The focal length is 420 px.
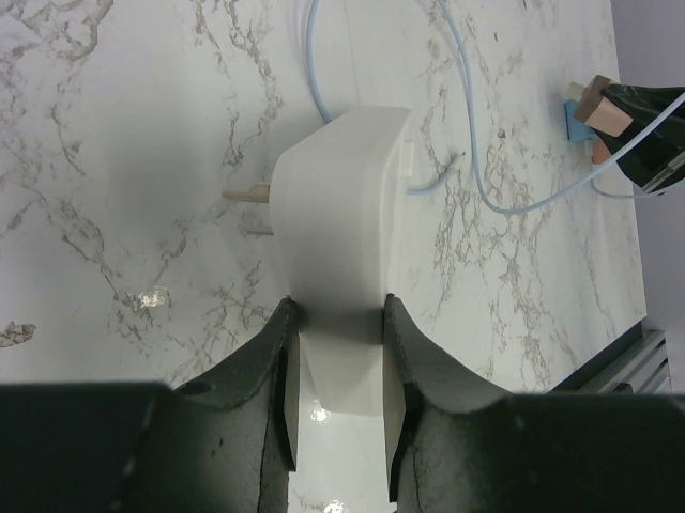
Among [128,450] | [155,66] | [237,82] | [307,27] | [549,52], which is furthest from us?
[549,52]

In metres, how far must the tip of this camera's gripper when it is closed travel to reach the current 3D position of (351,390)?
0.041

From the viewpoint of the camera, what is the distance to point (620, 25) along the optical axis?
60.9 cm

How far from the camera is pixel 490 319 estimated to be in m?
0.315

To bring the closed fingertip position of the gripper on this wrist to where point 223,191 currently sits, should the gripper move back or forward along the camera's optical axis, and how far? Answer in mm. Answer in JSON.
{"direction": "forward", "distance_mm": 31}

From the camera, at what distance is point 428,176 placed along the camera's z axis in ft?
0.907

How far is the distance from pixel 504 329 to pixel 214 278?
23.9 centimetres

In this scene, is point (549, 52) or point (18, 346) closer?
point (18, 346)

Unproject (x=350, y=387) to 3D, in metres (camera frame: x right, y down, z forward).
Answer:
(0.001, 0.052, 0.168)

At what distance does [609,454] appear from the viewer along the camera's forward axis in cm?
3.1

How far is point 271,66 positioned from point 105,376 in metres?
0.153

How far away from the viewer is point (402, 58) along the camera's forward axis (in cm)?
26.8

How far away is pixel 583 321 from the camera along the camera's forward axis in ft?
1.423

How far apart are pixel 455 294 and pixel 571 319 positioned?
19.5 centimetres

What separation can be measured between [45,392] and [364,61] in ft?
0.810

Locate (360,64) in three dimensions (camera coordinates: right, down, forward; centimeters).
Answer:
(0.7, -11.2, 24.2)

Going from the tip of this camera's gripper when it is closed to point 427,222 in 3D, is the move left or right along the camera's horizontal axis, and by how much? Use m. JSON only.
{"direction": "right", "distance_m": 0.053}

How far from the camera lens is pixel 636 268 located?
22.18 inches

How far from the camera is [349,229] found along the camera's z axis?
0.363ft

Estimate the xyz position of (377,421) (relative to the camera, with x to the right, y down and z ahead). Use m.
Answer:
(0.016, 0.090, 0.231)

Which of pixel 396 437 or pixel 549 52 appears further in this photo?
pixel 549 52

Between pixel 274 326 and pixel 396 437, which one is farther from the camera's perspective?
pixel 274 326

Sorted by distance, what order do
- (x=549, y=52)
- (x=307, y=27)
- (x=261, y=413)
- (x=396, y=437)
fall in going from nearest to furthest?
(x=261, y=413) → (x=396, y=437) → (x=307, y=27) → (x=549, y=52)

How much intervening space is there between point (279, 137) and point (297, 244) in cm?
10.3

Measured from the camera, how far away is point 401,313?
5.03 inches

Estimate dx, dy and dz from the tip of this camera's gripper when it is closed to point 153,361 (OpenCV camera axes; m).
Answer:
(-0.072, 0.021, 0.009)

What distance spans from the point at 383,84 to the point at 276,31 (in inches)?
2.94
